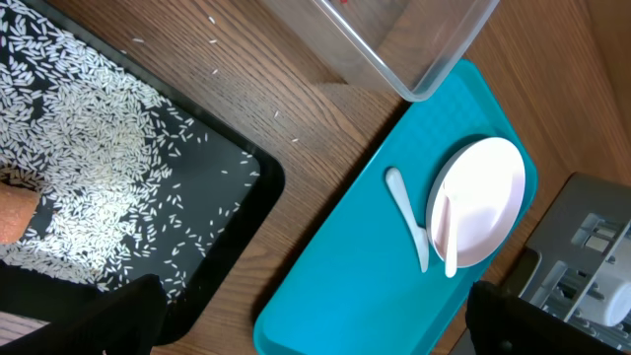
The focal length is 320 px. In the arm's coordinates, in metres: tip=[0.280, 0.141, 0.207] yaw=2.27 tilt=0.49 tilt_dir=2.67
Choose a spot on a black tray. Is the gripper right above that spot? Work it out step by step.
Black tray: pixel (42, 297)
Spot straight below the gripper: (206, 156)
Gap right in the picture ≈ -0.127 m
Gap up in the picture ≈ -0.093 m
Picture right, in the arm's axes = (cos(yaw), sin(yaw)) = (cos(2.27), sin(2.27)) = (-0.644, 0.765)
Picture up, in the arm's axes = (-sin(yaw), cos(yaw)) = (-0.765, -0.644)
Move = gap right × picture right + gap up × picture up = -0.127 × (-0.644, 0.765) + (-0.093) × (-0.765, -0.644) = (0.153, -0.037) m
New position = tip + move = (0.280, 0.141) + (0.153, -0.037) = (0.433, 0.104) m
Length of the move = √(0.153² + (-0.037)²) = 0.157 m
Lined up (within 0.02 m)? 0.157 ≥ 0.02, so no
